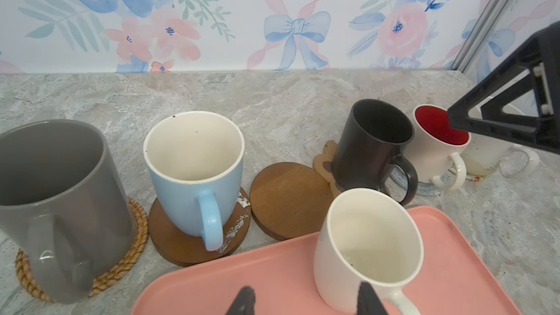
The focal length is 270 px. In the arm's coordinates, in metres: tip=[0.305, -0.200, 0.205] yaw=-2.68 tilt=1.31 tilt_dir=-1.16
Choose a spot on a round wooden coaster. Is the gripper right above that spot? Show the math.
Round wooden coaster: pixel (170, 244)
Spot straight below the gripper: below the picture
Gap right in the picture: about -0.100 m
Gap up in the picture: about 0.110 m
Picture right, in the arm's axes = (cos(yaw), sin(yaw)) = (cos(-2.68), sin(-2.68)) = (-0.895, -0.445)
Picture up, in the arm's axes = (-sin(yaw), cos(yaw)) = (0.445, -0.895)
Move = gap right * picture right + gap up * picture up = -0.100 * (-0.895, -0.445) + 0.110 * (0.445, -0.895) = (0.138, -0.054) m
Goal = tip + move = (0.305, -0.200) + (0.138, -0.054) = (0.443, -0.254) m
Length of the move = sqrt(0.138^2 + (-0.054)^2) = 0.148 m
Lined up (within 0.02 m)? 0.148 >= 0.02, so no
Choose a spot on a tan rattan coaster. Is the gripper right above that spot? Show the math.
Tan rattan coaster: pixel (123, 260)
Spot straight below the gripper: below the picture
Gap right in the picture: about -0.139 m
Gap up in the picture: about 0.094 m
Picture right, in the arm's axes = (cos(yaw), sin(yaw)) = (cos(-2.68), sin(-2.68)) = (-0.895, -0.445)
Picture up, in the arm's axes = (-sin(yaw), cos(yaw)) = (0.445, -0.895)
Move = gap right * picture right + gap up * picture up = -0.139 * (-0.895, -0.445) + 0.094 * (0.445, -0.895) = (0.166, -0.022) m
Goal = tip + move = (0.305, -0.200) + (0.166, -0.022) = (0.471, -0.222) m
Length of the move = sqrt(0.166^2 + (-0.022)^2) = 0.167 m
Lined up (within 0.02 m)? 0.167 >= 0.02, so no
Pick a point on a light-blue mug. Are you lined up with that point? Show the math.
Light-blue mug: pixel (194, 184)
Spot straight below the gripper: below the picture
Gap right in the picture: about -0.068 m
Gap up in the picture: about 0.105 m
Picture right, in the arm's axes = (cos(yaw), sin(yaw)) = (cos(-2.68), sin(-2.68)) = (-0.895, -0.445)
Picture up, in the arm's axes = (-sin(yaw), cos(yaw)) = (0.445, -0.895)
Move = gap right * picture right + gap up * picture up = -0.068 * (-0.895, -0.445) + 0.105 * (0.445, -0.895) = (0.108, -0.064) m
Goal = tip + move = (0.305, -0.200) + (0.108, -0.064) = (0.413, -0.264) m
Length of the move = sqrt(0.108^2 + (-0.064)^2) = 0.126 m
Lined up (within 0.02 m)? 0.126 >= 0.02, so no
